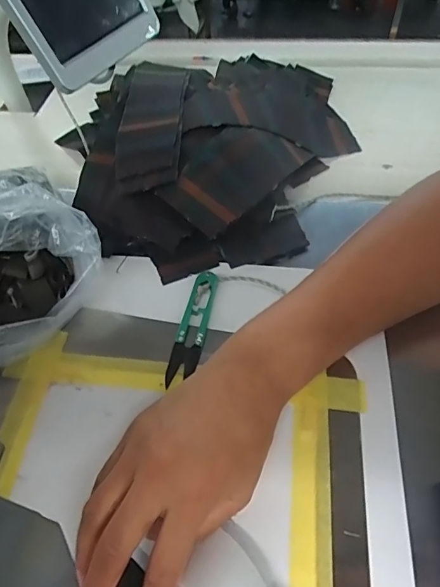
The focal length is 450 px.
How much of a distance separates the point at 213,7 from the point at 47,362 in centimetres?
270.0

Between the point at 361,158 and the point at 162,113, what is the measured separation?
0.218 metres

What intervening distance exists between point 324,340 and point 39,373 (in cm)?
21.6

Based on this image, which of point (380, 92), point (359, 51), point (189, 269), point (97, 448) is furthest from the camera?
point (359, 51)

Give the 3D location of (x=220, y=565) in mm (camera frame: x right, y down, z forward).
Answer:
(1, 146, 240)

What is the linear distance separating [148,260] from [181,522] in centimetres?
22.9

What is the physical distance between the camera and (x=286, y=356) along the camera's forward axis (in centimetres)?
28.3

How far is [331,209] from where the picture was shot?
1.373ft

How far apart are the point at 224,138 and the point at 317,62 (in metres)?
0.329

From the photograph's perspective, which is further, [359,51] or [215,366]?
[359,51]

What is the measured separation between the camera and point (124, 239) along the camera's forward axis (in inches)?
15.82

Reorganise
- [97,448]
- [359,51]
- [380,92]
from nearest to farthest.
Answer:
1. [97,448]
2. [380,92]
3. [359,51]

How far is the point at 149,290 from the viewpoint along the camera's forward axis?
388 mm

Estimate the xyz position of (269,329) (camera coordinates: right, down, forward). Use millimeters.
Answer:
(32, 23, 288)

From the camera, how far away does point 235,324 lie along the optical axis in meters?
0.363

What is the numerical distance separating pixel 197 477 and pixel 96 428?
0.109 meters

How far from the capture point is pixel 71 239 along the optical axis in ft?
1.173

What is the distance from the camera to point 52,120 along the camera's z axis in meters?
0.594

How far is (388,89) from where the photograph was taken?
55.0cm

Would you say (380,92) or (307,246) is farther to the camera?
(380,92)

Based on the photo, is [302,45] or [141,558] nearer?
[141,558]

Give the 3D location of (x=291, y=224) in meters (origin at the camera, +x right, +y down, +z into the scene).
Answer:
(0.065, -0.064, 0.409)

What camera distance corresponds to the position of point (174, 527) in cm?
23.7
